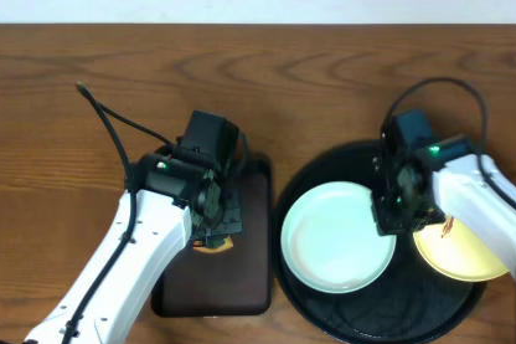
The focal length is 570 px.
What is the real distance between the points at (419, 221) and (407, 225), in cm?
1.9
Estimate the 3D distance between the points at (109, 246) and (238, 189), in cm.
26.5
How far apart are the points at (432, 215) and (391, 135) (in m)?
0.14
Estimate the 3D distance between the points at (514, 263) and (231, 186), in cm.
36.5
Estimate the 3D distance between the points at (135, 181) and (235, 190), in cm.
20.6
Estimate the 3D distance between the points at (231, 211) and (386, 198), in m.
0.23
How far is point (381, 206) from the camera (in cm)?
80.8
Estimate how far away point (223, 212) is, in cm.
72.9
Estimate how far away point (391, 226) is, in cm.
80.2
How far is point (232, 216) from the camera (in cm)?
73.4
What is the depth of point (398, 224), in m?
0.81
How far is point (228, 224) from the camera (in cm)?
73.3
